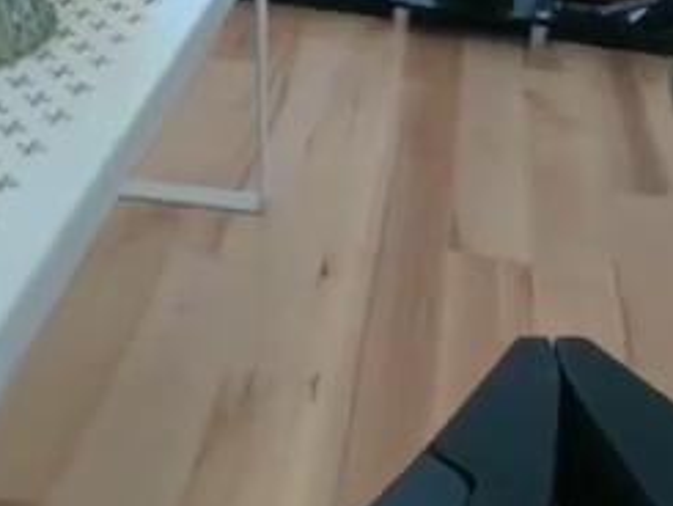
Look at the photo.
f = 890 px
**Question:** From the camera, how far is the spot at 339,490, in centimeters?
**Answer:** 35 cm.

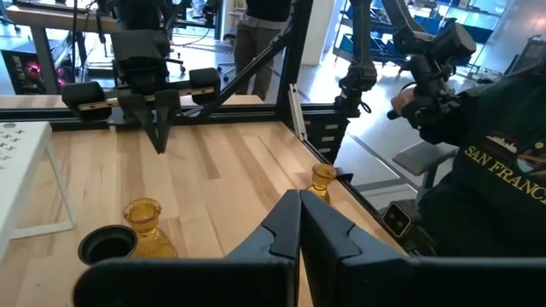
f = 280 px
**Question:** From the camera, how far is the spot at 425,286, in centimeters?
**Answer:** 4 cm.

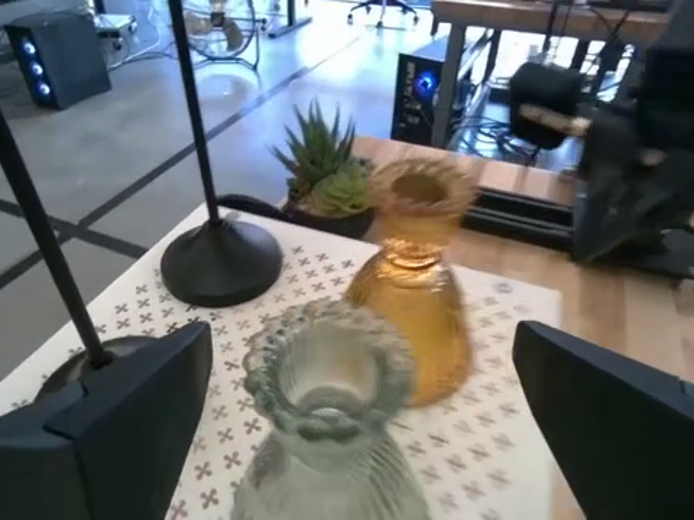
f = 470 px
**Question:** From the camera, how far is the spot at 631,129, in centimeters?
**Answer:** 27 cm.

